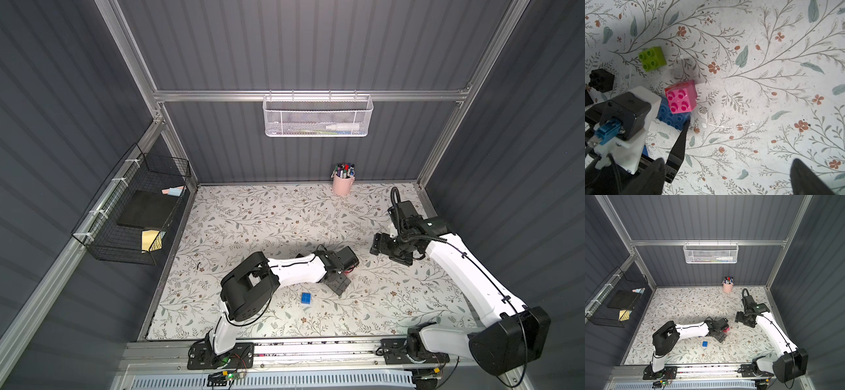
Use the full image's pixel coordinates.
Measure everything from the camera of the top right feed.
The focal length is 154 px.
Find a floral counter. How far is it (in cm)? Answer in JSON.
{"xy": [801, 64], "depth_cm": 22.3}
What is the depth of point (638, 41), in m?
0.272
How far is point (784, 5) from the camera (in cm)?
21.2
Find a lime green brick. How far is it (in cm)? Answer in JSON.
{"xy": [652, 58], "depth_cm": 25.2}
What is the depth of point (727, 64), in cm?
24.7
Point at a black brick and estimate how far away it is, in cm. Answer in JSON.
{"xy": [600, 80], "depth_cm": 28.1}
